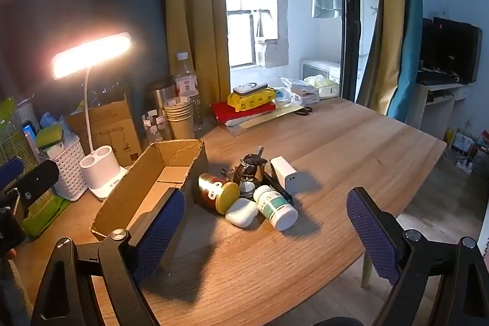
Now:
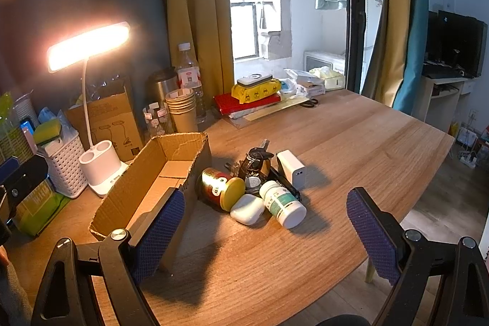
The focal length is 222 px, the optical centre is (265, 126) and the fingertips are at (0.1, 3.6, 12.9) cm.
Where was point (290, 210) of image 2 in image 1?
[282, 212]
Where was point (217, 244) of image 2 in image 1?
[213, 245]
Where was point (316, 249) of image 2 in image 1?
[307, 250]
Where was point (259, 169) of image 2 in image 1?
[253, 175]
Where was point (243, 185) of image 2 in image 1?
[237, 189]
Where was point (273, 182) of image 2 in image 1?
[266, 186]
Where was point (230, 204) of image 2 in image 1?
[225, 207]
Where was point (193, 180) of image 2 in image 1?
[190, 185]
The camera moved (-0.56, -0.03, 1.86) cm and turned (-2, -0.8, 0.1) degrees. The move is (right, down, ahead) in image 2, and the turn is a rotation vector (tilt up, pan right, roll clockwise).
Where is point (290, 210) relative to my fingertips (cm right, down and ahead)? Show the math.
In image 1: (282, 212)
Lens distortion: small
Without the rotation = (282, 212) rotated by (2, 0.8, -0.1) degrees = (285, 203)
Shift in y = 203 - 210 = -7 px, too small to triangulate
Depth by eye ~ 29.1 cm
Right of the camera ~ 3.5 cm
Down from the camera ~ 11.5 cm
From the fingertips = (right, down, depth) - fingertips = (3.5, 11.5, 29.1) - (0.1, 3.6, 12.9) = (3.4, 7.9, 16.2) cm
Between the fingers? no
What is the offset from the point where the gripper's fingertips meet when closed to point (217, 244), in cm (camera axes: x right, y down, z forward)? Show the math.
In image 1: (213, 245)
Lens distortion: too large to triangulate
Depth by eye ~ 28.3 cm
Right of the camera ~ -6.9 cm
Down from the camera ~ 17.0 cm
From the fingertips = (right, down, depth) - fingertips = (-6.9, 17.0, 28.3) - (0.1, 3.6, 12.9) = (-7.0, 13.4, 15.4) cm
Between the fingers? no
